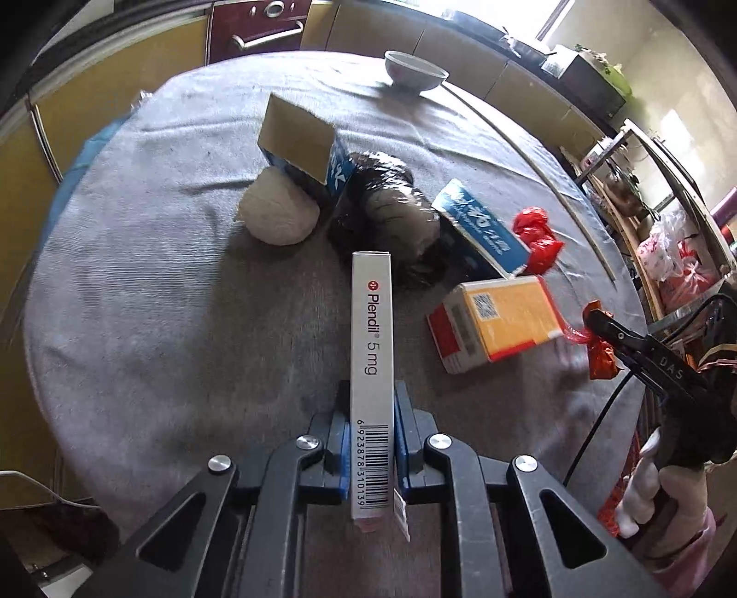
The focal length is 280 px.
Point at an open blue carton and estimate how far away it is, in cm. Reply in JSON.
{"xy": [304, 147], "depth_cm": 13.8}
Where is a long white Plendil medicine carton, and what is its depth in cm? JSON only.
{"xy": [371, 368], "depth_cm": 9.5}
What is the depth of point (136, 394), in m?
0.118
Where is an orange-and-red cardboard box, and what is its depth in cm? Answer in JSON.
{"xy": [498, 322], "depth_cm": 14.8}
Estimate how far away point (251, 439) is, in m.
0.131
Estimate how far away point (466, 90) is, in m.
1.022
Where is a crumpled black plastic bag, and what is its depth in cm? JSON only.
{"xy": [387, 207], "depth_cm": 15.7}
